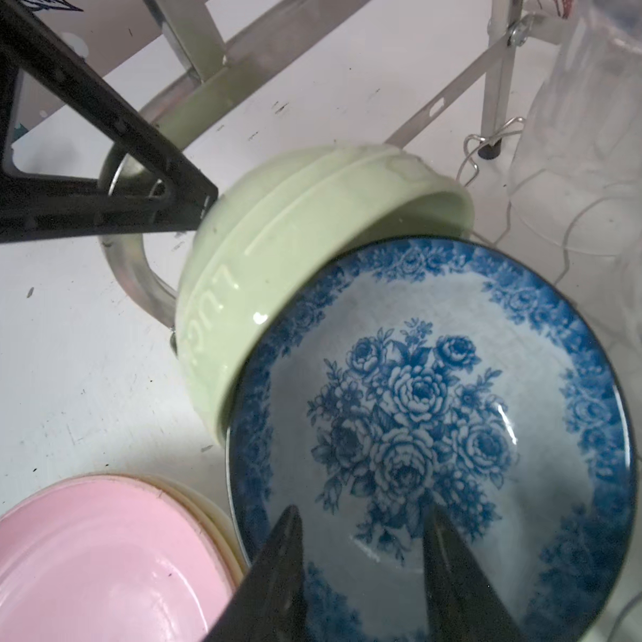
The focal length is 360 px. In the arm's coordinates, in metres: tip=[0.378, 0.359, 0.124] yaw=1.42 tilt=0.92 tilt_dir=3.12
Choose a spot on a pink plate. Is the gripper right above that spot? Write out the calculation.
Pink plate: at (99, 565)
Spot straight below the gripper: (394, 510)
Gap right in the picture ≈ -0.157 m
Gap up in the picture ≈ -0.024 m
Picture right, in the arm's axes = (cos(yaw), sin(yaw)) = (cos(1.42), sin(1.42)) = (0.150, 0.989)
Picture up, in the arm's axes = (-sin(yaw), cos(yaw)) = (-0.989, 0.150)
Move = gap right · picture right + gap up · picture up = -0.157 · (0.150, 0.989) + (-0.024) · (-0.989, 0.150) = (0.000, -0.159) m
New position = tip + move = (0.378, 0.359) + (0.000, -0.159) = (0.378, 0.200) m
Length of the move = √(0.000² + (-0.159)²) = 0.159 m
Lined up (within 0.02 m)? 0.159 ≥ 0.02, so no
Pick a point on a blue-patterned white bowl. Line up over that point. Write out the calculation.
Blue-patterned white bowl: at (427, 380)
Spot straight below the gripper: (394, 510)
Gap right in the picture ≈ 0.021 m
Gap up in the picture ≈ 0.042 m
Picture right, in the arm's axes = (cos(yaw), sin(yaw)) = (cos(1.42), sin(1.42)) = (0.150, 0.989)
Picture up, in the arm's axes = (-sin(yaw), cos(yaw)) = (-0.989, 0.150)
Move = gap right · picture right + gap up · picture up = 0.021 · (0.150, 0.989) + 0.042 · (-0.989, 0.150) = (-0.038, 0.027) m
New position = tip + move = (0.378, 0.359) + (-0.038, 0.027) = (0.340, 0.386) m
Length of the move = √((-0.038)² + 0.027²) = 0.047 m
Already lined up (within 0.02 m)? 0.047 ≥ 0.02, so no
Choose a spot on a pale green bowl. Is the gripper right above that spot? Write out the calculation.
Pale green bowl: at (327, 199)
Spot straight below the gripper: (394, 510)
Gap right in the picture ≈ -0.001 m
Gap up in the picture ≈ 0.067 m
Picture right, in the arm's axes = (cos(yaw), sin(yaw)) = (cos(1.42), sin(1.42)) = (0.150, 0.989)
Picture up, in the arm's axes = (-sin(yaw), cos(yaw)) = (-0.989, 0.150)
Move = gap right · picture right + gap up · picture up = -0.001 · (0.150, 0.989) + 0.067 · (-0.989, 0.150) = (-0.066, 0.009) m
New position = tip + move = (0.378, 0.359) + (-0.066, 0.009) = (0.312, 0.368) m
Length of the move = √((-0.066)² + 0.009²) = 0.067 m
Lined up (within 0.02 m)? 0.067 ≥ 0.02, so no
